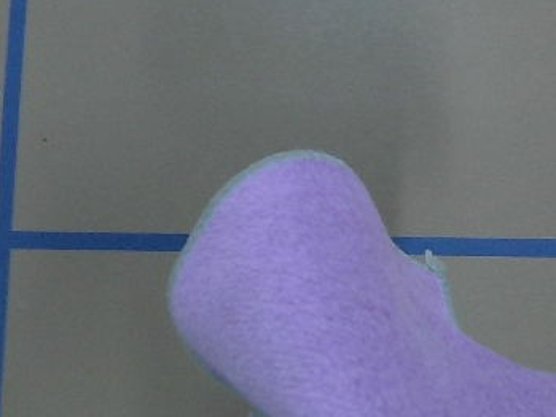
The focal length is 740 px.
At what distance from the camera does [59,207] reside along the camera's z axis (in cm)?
41.9

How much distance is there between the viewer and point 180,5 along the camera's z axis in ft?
1.370

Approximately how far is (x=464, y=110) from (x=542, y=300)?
112 millimetres

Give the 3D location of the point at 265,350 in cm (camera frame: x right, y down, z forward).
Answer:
(-0.3, 3.8, 20.2)

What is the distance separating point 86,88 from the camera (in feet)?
1.379

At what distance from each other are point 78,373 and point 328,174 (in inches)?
9.74

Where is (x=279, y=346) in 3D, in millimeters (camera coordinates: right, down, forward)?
(0, 37, 201)

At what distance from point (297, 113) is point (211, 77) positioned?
53 millimetres

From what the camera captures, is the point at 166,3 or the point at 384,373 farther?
the point at 166,3

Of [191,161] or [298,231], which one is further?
[191,161]

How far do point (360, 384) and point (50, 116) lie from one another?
0.291m

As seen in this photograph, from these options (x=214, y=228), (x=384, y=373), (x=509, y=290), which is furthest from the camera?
(x=509, y=290)

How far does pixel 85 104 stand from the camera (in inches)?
16.54

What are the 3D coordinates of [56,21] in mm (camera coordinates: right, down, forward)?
(-127, -108, 422)

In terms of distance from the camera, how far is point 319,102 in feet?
1.350

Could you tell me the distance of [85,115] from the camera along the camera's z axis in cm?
42.0

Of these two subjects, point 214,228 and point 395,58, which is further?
point 395,58

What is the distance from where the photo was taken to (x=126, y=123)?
1.373ft

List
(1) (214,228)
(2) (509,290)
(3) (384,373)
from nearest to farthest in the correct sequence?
1. (3) (384,373)
2. (1) (214,228)
3. (2) (509,290)

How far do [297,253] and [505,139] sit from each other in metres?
0.235

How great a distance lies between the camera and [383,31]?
0.409 metres

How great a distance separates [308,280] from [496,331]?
0.759ft

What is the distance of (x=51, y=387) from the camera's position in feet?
1.366
